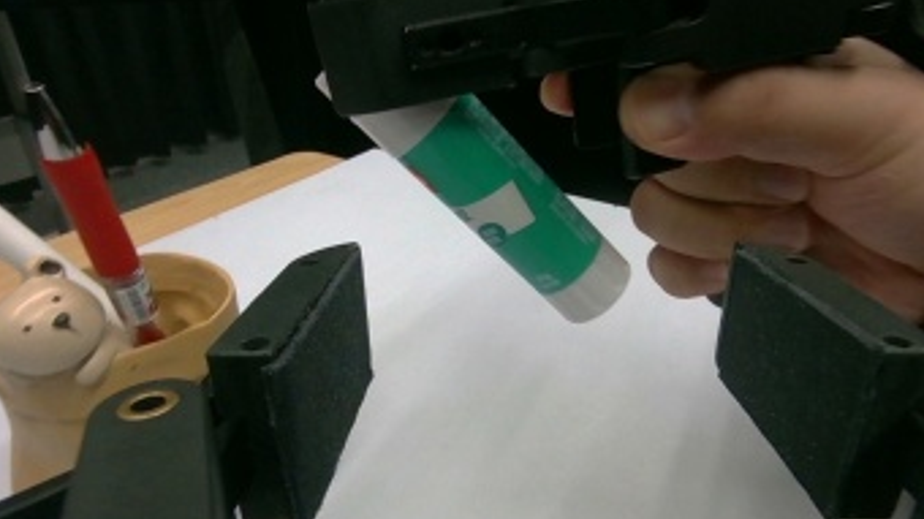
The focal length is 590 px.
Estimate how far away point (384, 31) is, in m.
0.119
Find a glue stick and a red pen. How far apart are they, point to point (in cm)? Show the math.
Glue stick: pixel (444, 137), depth ≈ 14.3 cm
Red pen: pixel (72, 167), depth ≈ 14.3 cm
Offset in the image plane ≈ 9.1 cm
Depth offset = 14.3 − 14.3 = 0.0 cm
Total distance = √(offset in the image plane² + depth offset²) = √(9.1² + 0.0²) = 9.1 cm
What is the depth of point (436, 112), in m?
0.140
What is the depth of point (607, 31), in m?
0.117
